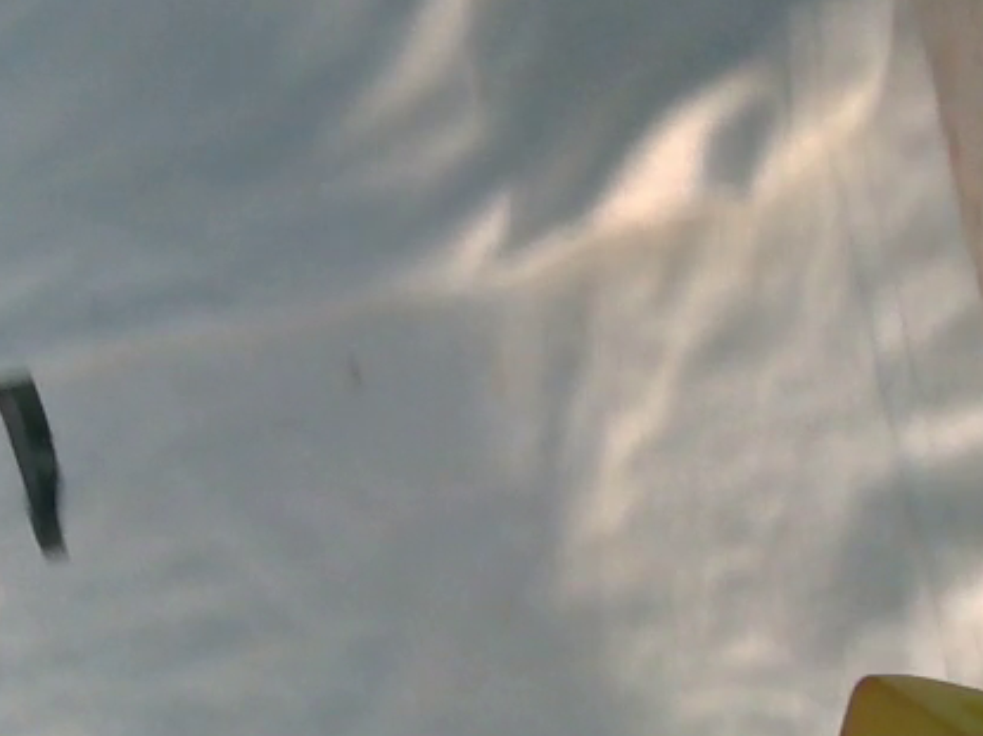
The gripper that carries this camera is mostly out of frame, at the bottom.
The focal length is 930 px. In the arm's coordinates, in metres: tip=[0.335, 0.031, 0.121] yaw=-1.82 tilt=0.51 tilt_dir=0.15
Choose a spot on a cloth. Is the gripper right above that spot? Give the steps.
Cloth: at (383, 518)
Where the gripper would land: (482, 547)
Gap right in the image ≈ -0.022 m
Gap up in the image ≈ 0.006 m
Image right, in the arm's axes = (cos(yaw), sin(yaw)) = (cos(-1.82), sin(-1.82)) = (-0.247, -0.969)
Image up, in the arm's axes = (-sin(yaw), cos(yaw)) = (0.969, -0.247)
Move = gap right × image right + gap up × image up = -0.022 × (-0.247, -0.969) + 0.006 × (0.969, -0.247) = (0.011, 0.020) m
Target = tip + move = (0.335, 0.031) + (0.011, 0.020) = (0.346, 0.051) m
Length of the move = √(0.011² + 0.020²) = 0.023 m
Lined up (within 0.02 m)? 0.023 ≥ 0.02, so no
